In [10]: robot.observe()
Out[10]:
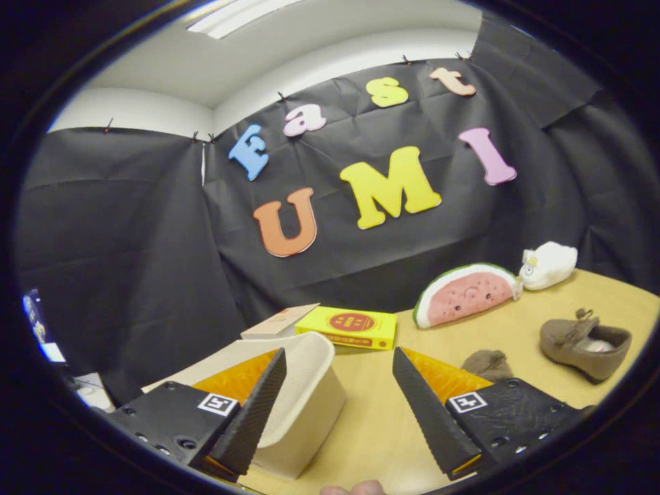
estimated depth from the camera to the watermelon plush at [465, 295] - 47.9 centimetres
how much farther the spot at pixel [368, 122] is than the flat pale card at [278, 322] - 20.1 centimetres
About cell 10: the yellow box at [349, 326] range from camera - 54.6 centimetres
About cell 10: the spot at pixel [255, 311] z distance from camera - 106.0 centimetres
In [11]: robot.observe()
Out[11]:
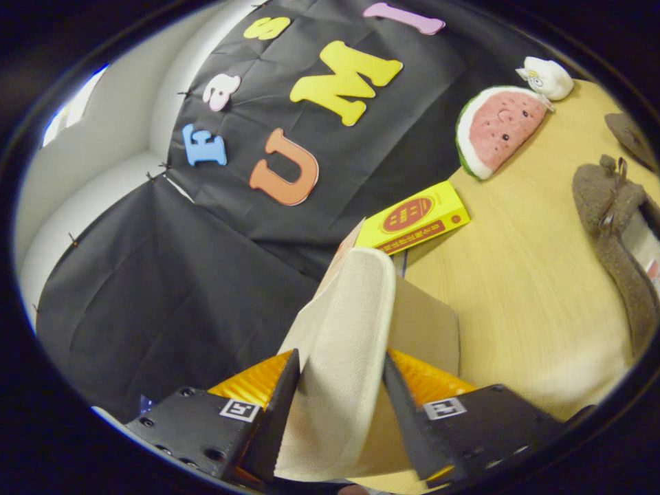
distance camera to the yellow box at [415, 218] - 44.5 centimetres
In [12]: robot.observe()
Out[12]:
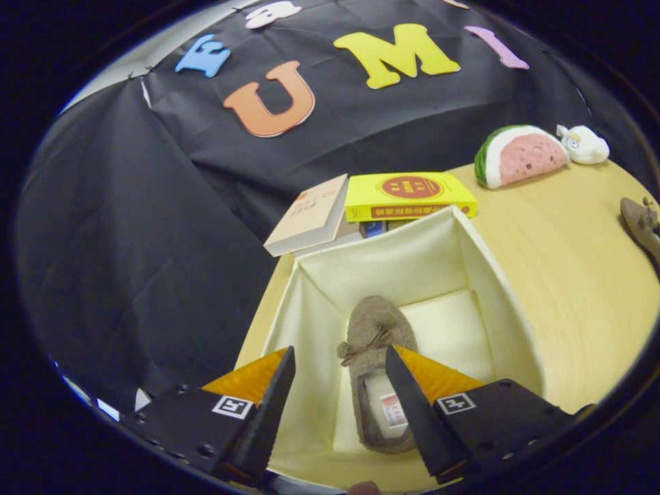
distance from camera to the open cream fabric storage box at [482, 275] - 15.8 centimetres
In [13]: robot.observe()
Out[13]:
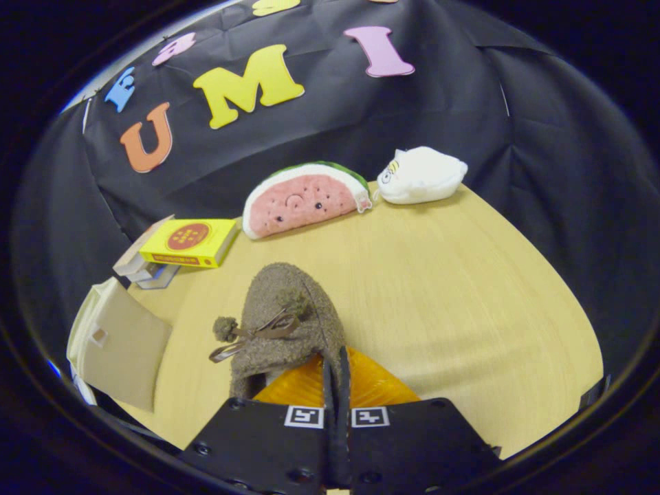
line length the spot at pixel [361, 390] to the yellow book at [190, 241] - 57.9 centimetres
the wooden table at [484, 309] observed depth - 22.2 centimetres
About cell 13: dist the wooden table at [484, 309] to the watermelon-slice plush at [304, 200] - 40.6 centimetres
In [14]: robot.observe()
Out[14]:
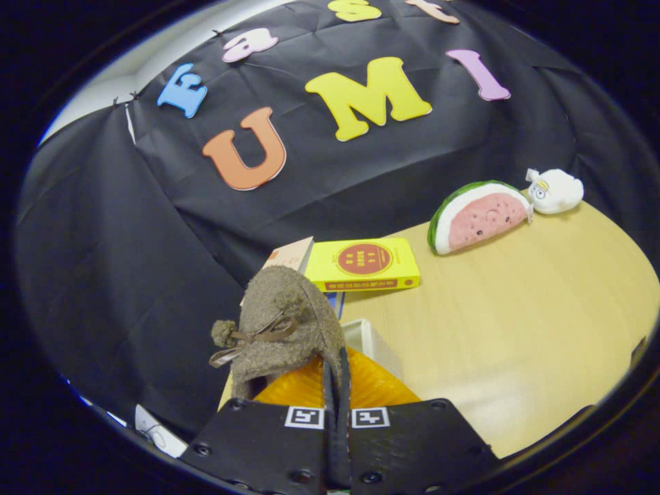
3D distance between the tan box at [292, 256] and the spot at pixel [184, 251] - 54.3 centimetres
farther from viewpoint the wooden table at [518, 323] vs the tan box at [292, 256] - the tan box
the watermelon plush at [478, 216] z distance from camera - 43.8 centimetres
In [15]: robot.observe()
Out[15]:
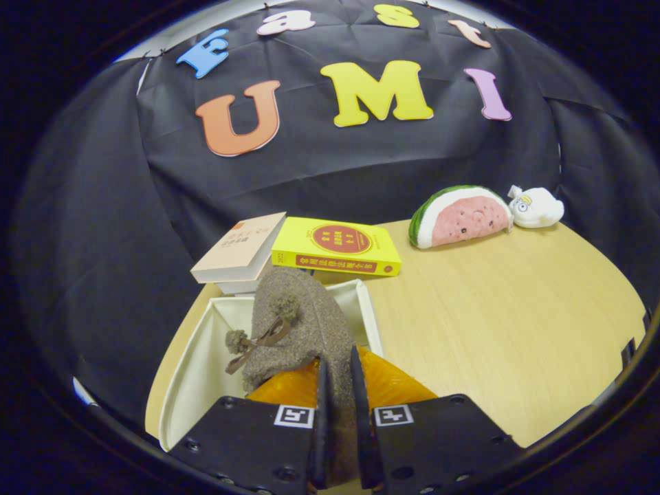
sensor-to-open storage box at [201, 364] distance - 17.7 centimetres
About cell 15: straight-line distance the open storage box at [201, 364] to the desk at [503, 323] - 43.5 centimetres
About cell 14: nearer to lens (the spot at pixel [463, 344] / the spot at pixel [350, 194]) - the spot at pixel [463, 344]
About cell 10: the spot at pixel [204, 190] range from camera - 112.5 centimetres
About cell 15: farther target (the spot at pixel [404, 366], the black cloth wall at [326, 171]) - the black cloth wall at [326, 171]
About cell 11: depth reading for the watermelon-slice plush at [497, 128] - 27.8 centimetres
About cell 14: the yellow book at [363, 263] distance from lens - 51.9 centimetres
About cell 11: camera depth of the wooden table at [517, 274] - 20.5 centimetres
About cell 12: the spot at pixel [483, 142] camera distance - 55.7 centimetres
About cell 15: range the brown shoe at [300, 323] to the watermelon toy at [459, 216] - 47.6 centimetres
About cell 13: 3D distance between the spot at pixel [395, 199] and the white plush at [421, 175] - 8.7 centimetres
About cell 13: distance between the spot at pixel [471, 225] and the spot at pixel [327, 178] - 31.8 centimetres
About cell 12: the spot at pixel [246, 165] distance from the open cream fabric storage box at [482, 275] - 84.6 centimetres
